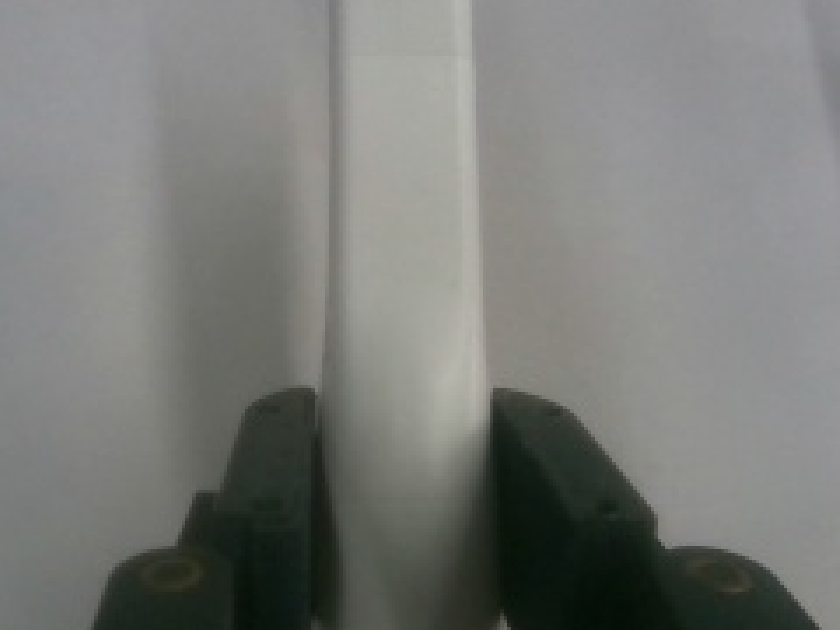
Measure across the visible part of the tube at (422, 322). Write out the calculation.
Physical size ≈ 1.7 cm
Edge pixels: (327, 322), (484, 322)
Size in pixels = 484 − 327 = 157 px
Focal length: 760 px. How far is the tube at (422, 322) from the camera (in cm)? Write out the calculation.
Distance = focal length × physical size / size in pixels = 760 × 1.7 / 157 = 8.2 cm
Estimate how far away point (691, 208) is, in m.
0.186
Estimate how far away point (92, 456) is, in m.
0.130
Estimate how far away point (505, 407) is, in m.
0.082
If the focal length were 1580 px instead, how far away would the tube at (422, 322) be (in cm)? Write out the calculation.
Distance = focal length × physical size / size in pixels = 1580 × 1.7 / 157 = 17.1 cm
